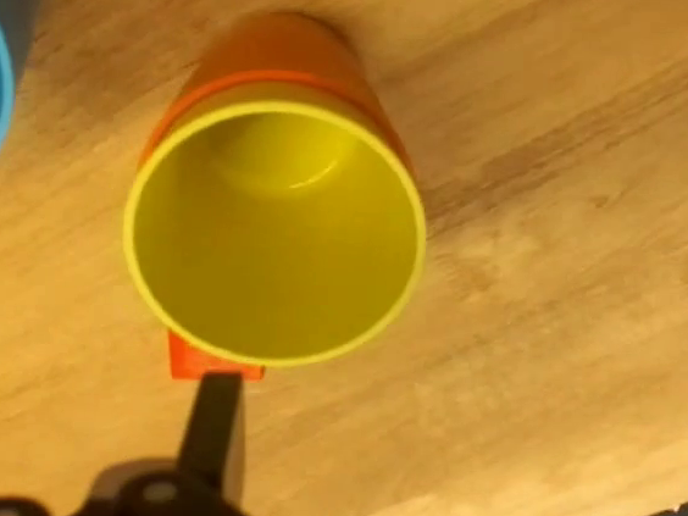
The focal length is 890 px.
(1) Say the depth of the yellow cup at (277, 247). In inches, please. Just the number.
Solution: 11.3
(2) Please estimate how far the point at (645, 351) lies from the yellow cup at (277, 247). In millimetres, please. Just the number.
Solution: 187
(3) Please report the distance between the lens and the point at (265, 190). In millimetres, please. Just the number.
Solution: 314
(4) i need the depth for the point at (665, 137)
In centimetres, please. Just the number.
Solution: 33.4
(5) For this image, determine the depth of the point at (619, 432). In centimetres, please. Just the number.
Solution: 41.5
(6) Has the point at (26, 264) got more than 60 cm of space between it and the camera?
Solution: no
